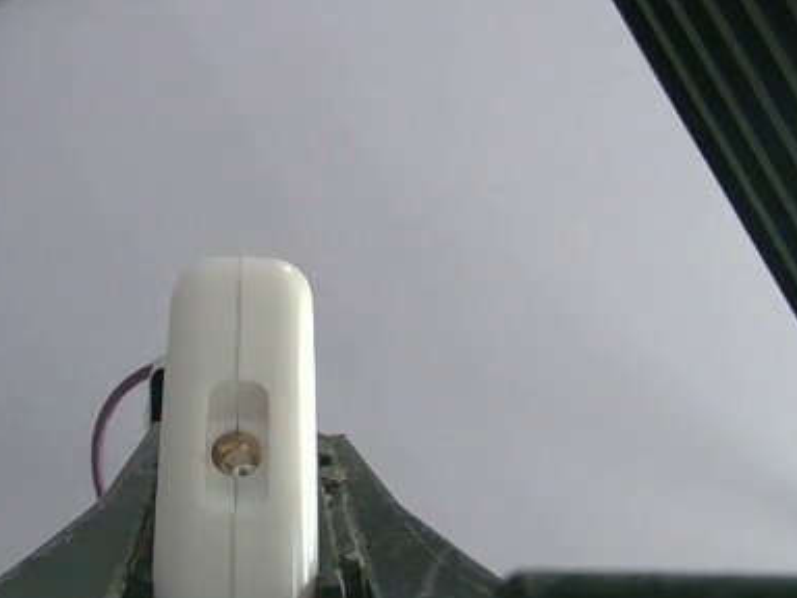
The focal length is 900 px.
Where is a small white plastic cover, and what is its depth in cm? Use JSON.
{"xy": [237, 522], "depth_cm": 9.6}
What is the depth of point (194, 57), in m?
0.955
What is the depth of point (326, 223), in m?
0.944
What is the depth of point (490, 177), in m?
0.950
